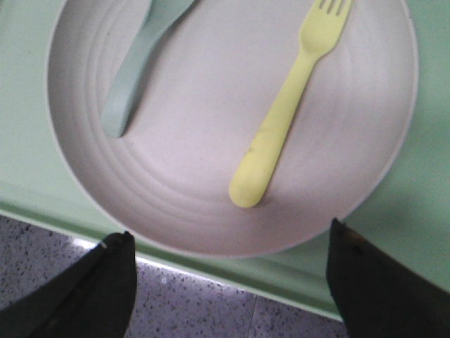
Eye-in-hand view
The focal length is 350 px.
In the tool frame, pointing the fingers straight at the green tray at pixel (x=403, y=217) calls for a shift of 11.0 centimeters right and 4.0 centimeters down.
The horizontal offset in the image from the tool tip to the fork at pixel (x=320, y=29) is 6.2 centimeters right.
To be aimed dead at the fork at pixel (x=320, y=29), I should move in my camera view up.
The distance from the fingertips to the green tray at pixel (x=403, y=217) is 15.2 centimeters.
